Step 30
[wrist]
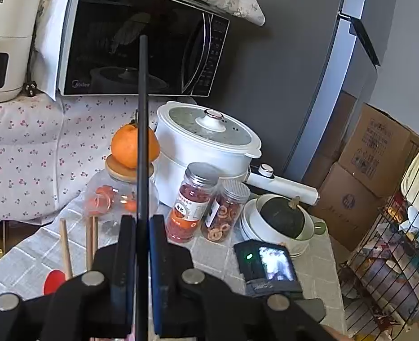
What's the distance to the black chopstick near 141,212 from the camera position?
about 0.120 m
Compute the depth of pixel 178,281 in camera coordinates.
about 0.078 m
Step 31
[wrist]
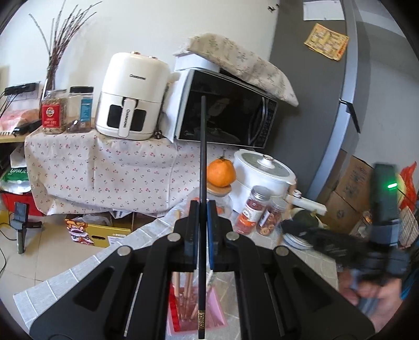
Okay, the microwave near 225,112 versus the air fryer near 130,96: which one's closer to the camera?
the air fryer
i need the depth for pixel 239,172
about 0.499 m
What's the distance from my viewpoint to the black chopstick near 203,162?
about 0.137 m
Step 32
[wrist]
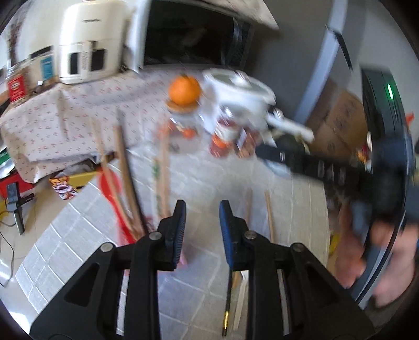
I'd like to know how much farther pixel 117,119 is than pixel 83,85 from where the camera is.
about 0.149 m
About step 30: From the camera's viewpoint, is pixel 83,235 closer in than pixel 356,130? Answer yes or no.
yes
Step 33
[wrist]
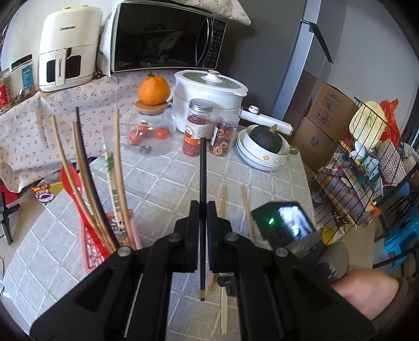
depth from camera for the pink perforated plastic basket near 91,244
about 0.153 m
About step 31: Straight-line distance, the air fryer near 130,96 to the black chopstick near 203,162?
about 0.428 m
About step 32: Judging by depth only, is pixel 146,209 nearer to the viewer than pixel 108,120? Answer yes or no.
yes
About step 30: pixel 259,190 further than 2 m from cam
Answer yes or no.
no
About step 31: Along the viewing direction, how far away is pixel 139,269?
about 0.063 m
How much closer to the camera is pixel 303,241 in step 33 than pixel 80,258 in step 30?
0.275 m
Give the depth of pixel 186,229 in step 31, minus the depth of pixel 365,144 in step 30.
-0.990 m
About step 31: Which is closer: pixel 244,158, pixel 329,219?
pixel 244,158
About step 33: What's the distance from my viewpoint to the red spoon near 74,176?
about 0.140 m
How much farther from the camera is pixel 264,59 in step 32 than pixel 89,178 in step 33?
0.508 m
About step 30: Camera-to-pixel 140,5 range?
about 0.486 m
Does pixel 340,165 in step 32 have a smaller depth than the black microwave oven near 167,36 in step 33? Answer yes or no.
yes
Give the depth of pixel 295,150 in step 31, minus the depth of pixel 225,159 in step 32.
0.310 m
